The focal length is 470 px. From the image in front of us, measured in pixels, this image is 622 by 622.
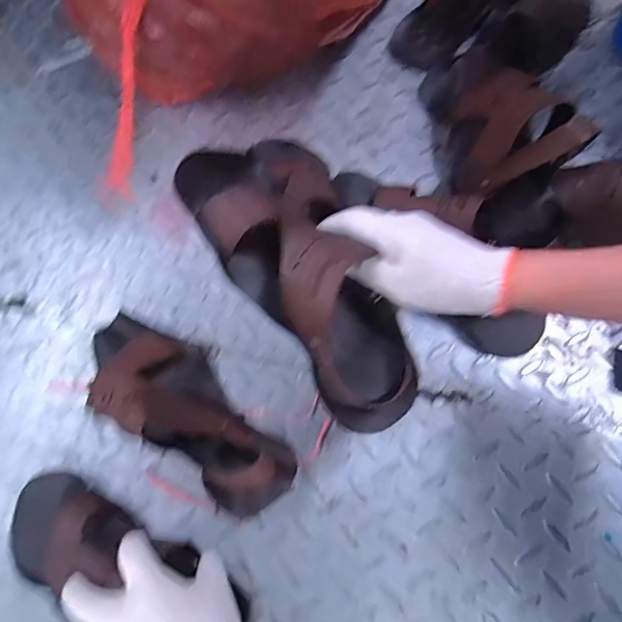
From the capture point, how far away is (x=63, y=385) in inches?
19.88

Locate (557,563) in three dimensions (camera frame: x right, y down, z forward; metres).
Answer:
(0.224, 0.230, 0.428)

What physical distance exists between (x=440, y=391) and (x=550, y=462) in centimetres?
12.0

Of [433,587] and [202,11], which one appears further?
[202,11]

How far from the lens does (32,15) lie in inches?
26.66

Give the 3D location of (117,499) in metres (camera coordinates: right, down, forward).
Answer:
(-0.187, 0.182, 0.454)

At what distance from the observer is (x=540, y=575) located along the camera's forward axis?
42.7 cm

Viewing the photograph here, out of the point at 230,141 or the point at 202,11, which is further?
the point at 230,141

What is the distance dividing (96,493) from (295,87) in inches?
20.50

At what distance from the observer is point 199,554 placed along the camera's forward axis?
0.43 meters

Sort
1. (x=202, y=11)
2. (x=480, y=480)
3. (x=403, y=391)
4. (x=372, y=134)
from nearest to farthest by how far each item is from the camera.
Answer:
(x=403, y=391), (x=480, y=480), (x=202, y=11), (x=372, y=134)

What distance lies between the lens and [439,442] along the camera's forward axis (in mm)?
467

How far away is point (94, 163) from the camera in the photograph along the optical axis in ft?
2.00

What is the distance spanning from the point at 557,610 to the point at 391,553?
0.15 meters

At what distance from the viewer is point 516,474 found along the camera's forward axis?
45.4cm

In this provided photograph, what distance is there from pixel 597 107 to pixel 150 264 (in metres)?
0.59

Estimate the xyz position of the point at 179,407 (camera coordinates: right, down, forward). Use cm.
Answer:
(-12.3, 9.0, 44.1)

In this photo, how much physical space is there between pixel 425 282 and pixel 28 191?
0.53 m

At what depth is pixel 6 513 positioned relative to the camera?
46.1 centimetres

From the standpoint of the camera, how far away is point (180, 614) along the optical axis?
34.1 centimetres

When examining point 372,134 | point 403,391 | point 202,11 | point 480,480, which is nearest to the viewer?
point 403,391

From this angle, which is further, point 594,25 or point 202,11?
point 594,25

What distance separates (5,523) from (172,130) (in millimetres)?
483
